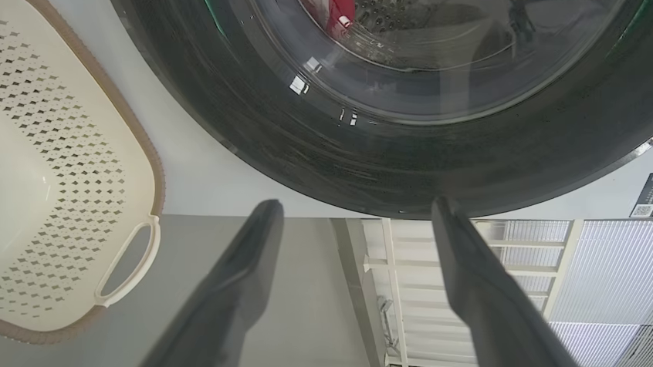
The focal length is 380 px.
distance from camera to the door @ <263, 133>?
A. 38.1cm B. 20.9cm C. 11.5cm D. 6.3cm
A. 38.1cm
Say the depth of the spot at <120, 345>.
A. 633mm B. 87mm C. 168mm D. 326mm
A. 633mm
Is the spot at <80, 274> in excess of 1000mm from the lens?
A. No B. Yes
A. No
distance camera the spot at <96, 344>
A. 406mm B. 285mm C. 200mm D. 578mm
D. 578mm
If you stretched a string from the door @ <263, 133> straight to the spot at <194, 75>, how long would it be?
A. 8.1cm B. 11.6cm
A. 8.1cm
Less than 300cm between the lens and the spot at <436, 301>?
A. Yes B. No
A. Yes
